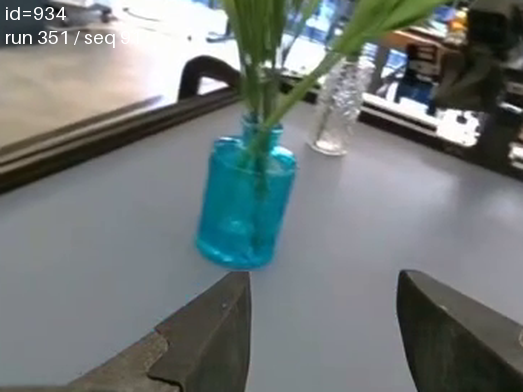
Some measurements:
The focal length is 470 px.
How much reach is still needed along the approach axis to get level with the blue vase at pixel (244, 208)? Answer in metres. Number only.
0.218
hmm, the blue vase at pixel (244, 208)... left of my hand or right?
left
